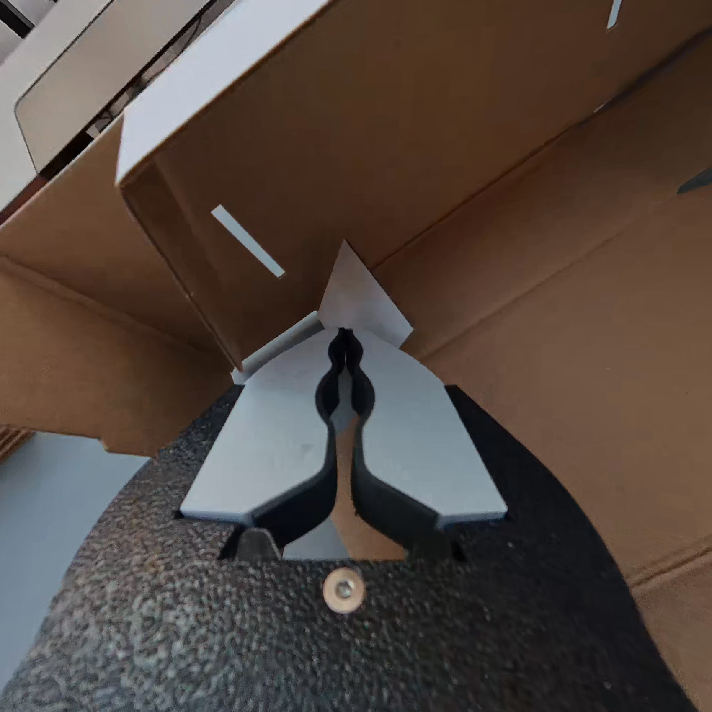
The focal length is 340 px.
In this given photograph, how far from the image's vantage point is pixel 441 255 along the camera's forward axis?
0.521 ft

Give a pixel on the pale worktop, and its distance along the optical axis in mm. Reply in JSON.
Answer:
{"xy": [10, 544], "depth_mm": 205}

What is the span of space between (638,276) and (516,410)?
0.227ft

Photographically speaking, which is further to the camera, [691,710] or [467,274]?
[467,274]

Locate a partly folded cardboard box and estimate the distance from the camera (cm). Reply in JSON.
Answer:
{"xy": [532, 348], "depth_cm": 14.1}

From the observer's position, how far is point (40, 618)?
0.189m

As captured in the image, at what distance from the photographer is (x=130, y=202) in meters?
0.071

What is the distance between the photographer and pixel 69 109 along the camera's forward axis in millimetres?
268

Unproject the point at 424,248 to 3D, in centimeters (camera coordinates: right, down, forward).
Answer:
(3.2, -5.1, 16.2)

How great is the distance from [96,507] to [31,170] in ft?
0.905

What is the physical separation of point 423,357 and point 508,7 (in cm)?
11.3

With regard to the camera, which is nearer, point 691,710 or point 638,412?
point 691,710

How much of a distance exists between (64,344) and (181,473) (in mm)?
69

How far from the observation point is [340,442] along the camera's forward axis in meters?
0.157

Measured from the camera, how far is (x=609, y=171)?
0.472ft

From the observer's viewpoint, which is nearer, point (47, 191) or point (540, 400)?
point (47, 191)

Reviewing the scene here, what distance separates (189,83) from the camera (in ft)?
0.235

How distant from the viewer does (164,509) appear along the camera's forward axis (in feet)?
0.204

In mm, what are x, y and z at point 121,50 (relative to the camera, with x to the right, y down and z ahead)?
(-184, -238, 262)
